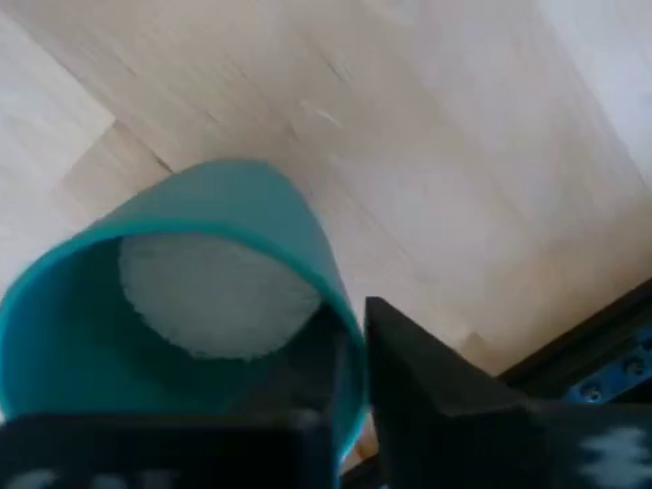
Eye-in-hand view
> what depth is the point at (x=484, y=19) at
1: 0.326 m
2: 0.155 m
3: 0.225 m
2
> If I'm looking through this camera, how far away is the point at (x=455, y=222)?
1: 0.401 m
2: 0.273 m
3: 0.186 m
3
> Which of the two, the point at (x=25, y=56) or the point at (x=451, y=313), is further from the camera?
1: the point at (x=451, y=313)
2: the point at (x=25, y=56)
1
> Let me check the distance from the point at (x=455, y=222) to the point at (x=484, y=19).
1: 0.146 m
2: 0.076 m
2
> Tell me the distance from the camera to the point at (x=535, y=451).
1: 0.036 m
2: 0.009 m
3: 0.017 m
1
